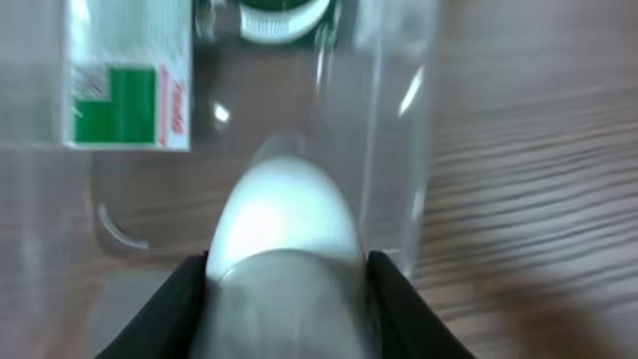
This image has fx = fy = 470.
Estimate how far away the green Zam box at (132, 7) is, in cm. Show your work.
Actual span ≈ 5.1 cm
Opposite edges: (66, 7), (191, 8)
Apparent span = √((191 − 66)² + (8 − 7)²) = 125 px
Depth = focal length × actual span / apparent span = 470 × 5.1 / 125 = 19.2 cm
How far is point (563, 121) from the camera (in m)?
0.271
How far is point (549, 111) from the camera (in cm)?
26.9
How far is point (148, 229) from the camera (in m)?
0.235
